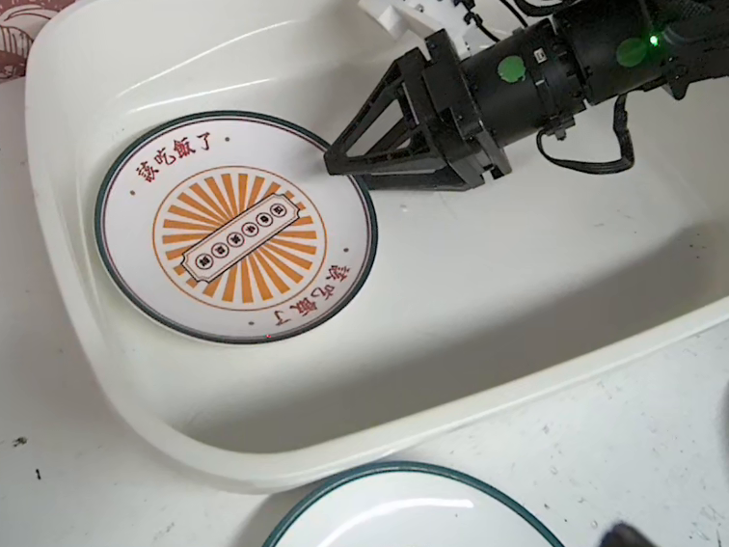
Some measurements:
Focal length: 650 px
### Find the depth of the point at <70, 99>.
A. 25 cm B. 11 cm C. 16 cm D. 38 cm
D.

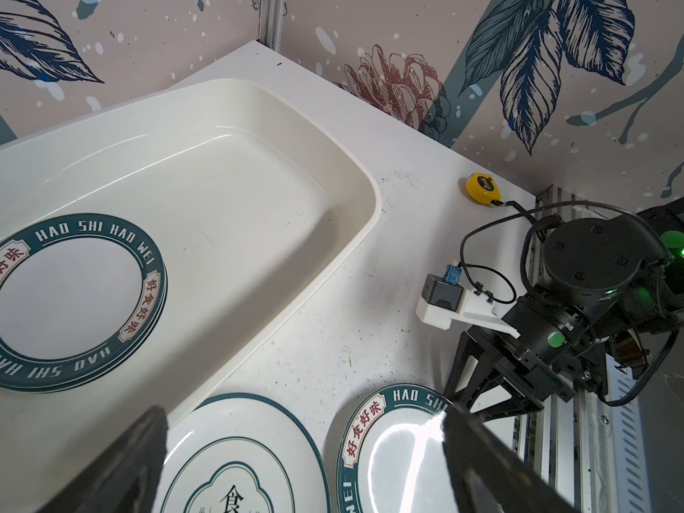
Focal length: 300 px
### Find the depth of the point at <332, 479>.
A. 18 cm B. 31 cm
B.

